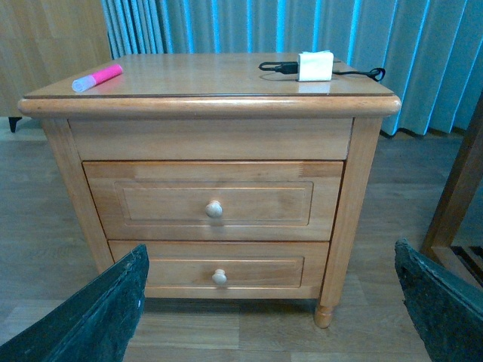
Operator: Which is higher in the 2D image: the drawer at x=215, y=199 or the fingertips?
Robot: the drawer at x=215, y=199
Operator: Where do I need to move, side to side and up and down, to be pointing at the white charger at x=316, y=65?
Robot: right 9.5 cm, then up 0.4 cm
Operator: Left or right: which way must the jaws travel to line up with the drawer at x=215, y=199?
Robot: left
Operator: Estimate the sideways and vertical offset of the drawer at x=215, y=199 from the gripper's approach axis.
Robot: left 4.9 cm, then down 17.5 cm
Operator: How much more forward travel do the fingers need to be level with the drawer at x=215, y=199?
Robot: about 30.3 cm
